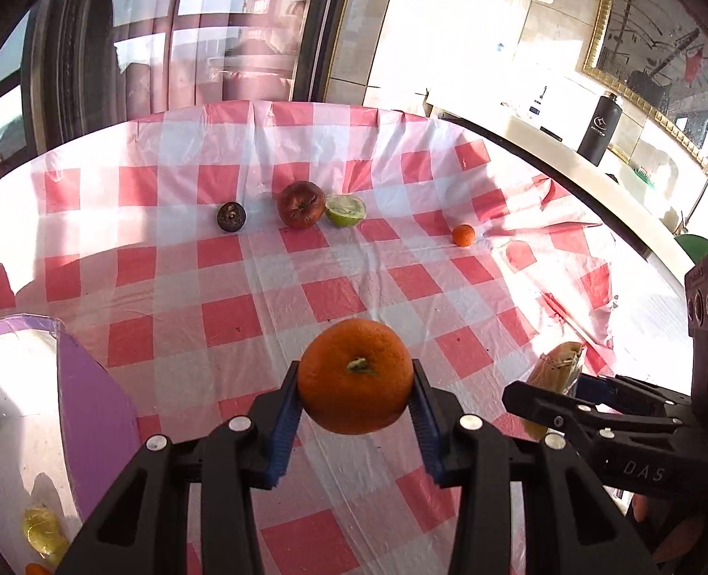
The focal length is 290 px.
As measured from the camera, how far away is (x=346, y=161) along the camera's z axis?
1.364ft

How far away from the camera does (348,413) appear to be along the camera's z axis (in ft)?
0.293

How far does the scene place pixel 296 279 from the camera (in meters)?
0.328

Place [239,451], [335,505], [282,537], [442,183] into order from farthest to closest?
[442,183]
[335,505]
[282,537]
[239,451]

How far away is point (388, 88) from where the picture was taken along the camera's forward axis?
19.58 inches

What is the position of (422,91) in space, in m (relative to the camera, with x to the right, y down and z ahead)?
(0.164, -0.477, 0.577)

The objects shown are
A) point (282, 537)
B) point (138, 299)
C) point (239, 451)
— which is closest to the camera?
point (239, 451)

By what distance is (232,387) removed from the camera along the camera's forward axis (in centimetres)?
22.5

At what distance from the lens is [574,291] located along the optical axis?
0.357 m

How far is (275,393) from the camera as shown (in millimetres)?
93

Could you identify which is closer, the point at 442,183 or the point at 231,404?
the point at 231,404

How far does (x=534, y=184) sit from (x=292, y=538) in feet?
1.744

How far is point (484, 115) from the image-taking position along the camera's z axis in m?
0.522

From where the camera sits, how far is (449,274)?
0.394 m

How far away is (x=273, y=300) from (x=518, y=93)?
38.91 inches

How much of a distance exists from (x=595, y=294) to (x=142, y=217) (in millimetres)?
644

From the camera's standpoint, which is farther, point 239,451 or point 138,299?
point 138,299

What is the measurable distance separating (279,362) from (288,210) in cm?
19.9

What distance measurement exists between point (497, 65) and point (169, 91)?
2.904ft

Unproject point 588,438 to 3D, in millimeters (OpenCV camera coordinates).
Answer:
(94, 60, 76)

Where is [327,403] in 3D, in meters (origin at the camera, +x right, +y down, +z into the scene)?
(-0.009, 0.038, 0.090)

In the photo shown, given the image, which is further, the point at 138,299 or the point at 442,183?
the point at 442,183

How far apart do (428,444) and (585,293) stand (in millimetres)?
425
